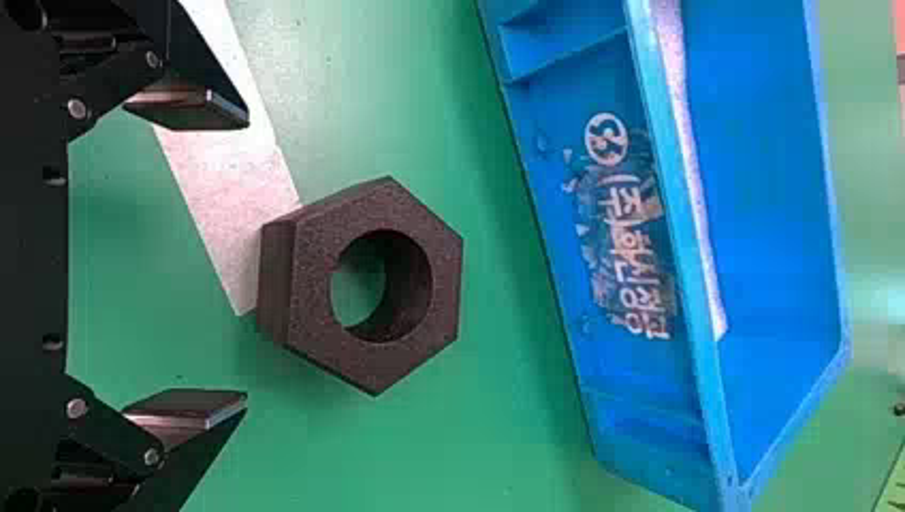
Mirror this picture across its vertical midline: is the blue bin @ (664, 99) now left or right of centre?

left

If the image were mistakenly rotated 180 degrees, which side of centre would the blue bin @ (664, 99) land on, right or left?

left

